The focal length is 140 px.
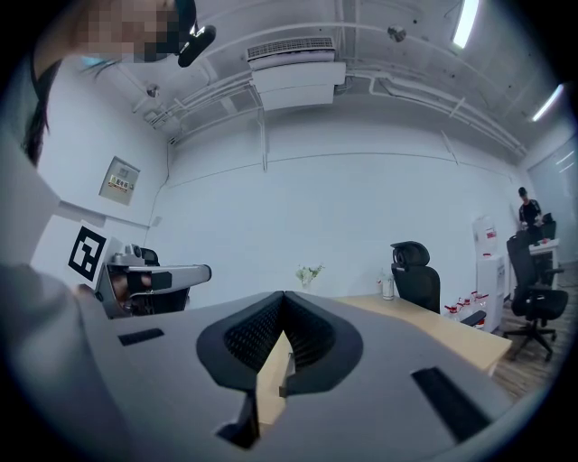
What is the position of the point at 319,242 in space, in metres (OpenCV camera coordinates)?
(0.263, 0.138, 1.133)

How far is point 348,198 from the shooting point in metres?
1.167

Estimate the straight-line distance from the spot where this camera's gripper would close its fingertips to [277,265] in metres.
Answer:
1.089

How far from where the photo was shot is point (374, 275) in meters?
0.988

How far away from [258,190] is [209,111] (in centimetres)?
171.4

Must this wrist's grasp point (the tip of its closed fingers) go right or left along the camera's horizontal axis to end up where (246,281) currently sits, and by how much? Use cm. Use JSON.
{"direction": "left", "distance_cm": 37.7}

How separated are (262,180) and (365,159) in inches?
43.11

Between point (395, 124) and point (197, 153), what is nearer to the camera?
point (395, 124)

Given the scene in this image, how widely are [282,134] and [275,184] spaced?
70.4cm

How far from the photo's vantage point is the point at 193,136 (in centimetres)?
178.3

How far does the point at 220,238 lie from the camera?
131.0cm

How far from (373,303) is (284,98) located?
6.955 ft

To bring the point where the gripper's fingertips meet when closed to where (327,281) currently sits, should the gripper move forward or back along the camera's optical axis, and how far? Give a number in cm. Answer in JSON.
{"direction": "forward", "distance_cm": 94.7}

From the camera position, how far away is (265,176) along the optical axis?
1.370 m

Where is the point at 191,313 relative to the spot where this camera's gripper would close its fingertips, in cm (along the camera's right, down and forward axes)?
(-4.6, -0.5, -4.9)

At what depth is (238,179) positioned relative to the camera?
1424 mm

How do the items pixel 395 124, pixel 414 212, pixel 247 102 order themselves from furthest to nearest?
pixel 247 102, pixel 395 124, pixel 414 212

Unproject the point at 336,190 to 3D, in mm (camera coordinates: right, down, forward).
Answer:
(446, -325, 1202)

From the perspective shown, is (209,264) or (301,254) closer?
(301,254)

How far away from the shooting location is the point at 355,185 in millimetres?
1181

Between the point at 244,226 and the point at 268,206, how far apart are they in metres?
0.311

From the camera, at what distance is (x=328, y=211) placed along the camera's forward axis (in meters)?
1.175

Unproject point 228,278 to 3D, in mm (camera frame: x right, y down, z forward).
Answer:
(-577, 505, 1206)

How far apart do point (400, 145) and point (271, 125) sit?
160.9 centimetres

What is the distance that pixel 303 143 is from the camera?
4.539 feet

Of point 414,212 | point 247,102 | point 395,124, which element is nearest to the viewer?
point 414,212

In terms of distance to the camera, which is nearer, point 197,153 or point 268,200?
point 268,200
